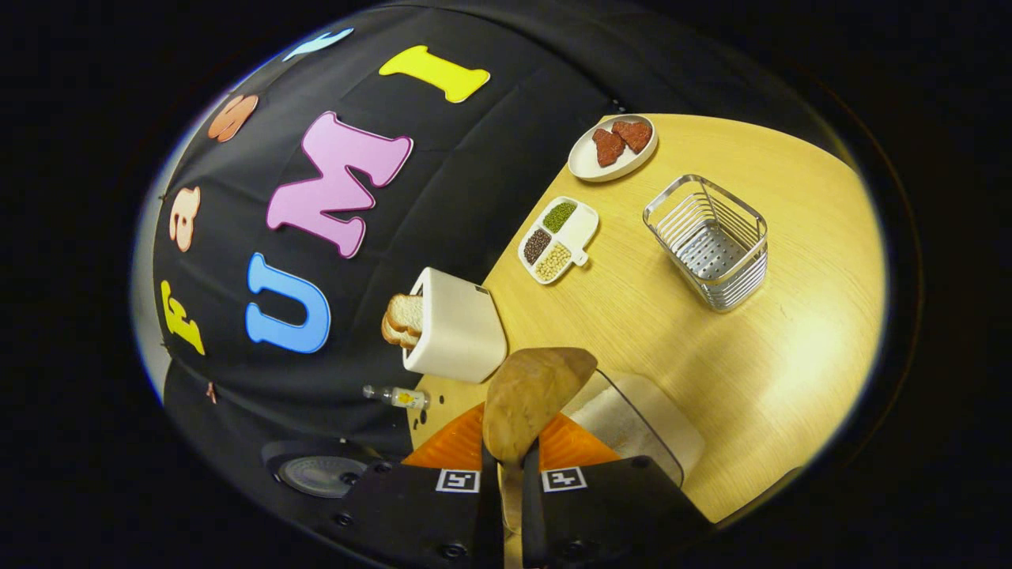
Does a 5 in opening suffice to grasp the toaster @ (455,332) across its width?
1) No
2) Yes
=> 1) No
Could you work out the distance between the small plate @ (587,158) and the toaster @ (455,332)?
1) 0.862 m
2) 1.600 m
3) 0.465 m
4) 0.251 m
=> 3) 0.465 m
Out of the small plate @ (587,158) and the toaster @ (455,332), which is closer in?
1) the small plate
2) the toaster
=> 2) the toaster
